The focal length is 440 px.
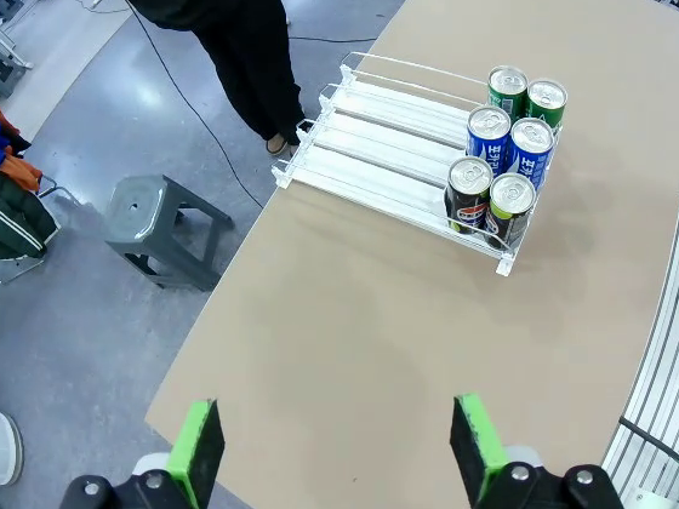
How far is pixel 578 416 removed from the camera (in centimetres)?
46.5

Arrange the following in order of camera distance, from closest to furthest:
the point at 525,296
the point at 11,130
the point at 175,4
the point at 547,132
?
the point at 547,132
the point at 525,296
the point at 175,4
the point at 11,130

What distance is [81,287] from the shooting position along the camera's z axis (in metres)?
1.85

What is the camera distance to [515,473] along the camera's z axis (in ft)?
0.31

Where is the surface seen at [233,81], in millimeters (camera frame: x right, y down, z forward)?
(-369, -606, 1415)

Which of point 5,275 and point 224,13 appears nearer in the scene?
point 224,13

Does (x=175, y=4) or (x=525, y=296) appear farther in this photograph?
(x=175, y=4)

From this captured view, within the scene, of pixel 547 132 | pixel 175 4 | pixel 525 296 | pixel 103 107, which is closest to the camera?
pixel 547 132

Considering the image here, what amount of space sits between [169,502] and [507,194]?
457mm

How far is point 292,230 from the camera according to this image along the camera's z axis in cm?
65.1

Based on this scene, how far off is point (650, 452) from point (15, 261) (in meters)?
2.86

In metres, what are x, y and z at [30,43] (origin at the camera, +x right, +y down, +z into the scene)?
(-3.176, -2.223, 3.314)

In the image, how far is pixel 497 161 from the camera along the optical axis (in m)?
0.52

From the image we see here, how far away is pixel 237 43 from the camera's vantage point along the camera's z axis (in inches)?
46.10

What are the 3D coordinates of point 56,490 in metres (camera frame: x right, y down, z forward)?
(-1.302, 1.069, 1.485)

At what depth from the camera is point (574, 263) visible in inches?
21.05

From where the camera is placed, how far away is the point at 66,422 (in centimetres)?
160.3

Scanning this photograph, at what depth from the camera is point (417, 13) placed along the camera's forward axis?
0.76m

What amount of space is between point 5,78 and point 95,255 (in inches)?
119.15

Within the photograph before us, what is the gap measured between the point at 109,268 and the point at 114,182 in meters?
0.50

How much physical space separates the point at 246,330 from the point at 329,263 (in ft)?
0.50

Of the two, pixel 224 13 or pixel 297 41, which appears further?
pixel 297 41

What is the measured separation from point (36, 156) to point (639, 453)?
330.1 centimetres
